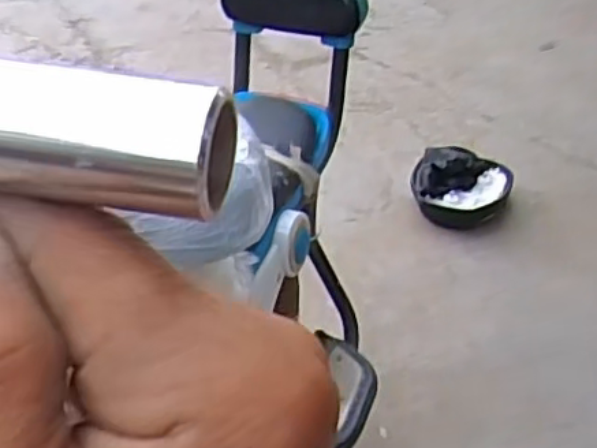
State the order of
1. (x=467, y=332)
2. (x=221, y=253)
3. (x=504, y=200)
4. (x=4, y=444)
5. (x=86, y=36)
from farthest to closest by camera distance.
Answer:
(x=86, y=36) > (x=504, y=200) > (x=467, y=332) > (x=221, y=253) > (x=4, y=444)

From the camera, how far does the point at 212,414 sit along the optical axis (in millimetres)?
123

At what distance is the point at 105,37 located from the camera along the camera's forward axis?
247.2 centimetres

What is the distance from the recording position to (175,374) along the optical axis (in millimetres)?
125

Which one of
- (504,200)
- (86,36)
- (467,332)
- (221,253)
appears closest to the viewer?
(221,253)

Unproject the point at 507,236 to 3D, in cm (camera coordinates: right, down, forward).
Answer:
(44.5, 2.8, 168.5)

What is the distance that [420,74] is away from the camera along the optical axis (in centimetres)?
232.9

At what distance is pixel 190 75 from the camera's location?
2.368 meters

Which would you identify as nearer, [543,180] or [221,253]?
[221,253]

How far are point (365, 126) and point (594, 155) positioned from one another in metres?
0.579

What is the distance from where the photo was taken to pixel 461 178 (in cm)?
175.1

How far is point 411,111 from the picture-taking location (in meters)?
2.096

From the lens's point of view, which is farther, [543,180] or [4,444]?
[543,180]

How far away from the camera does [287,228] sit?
90.7cm

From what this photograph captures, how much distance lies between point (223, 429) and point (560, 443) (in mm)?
1310

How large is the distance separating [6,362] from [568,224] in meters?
1.736

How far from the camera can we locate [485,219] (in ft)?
5.665

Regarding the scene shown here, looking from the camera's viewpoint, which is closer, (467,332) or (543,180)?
(467,332)

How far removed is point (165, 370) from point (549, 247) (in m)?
1.610

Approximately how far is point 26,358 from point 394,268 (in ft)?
5.147

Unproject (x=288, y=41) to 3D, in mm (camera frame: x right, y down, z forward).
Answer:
(-30, -586, 2575)

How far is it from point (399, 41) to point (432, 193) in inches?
36.46

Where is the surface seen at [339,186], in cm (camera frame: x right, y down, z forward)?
(9.7, -8.9, 189.8)
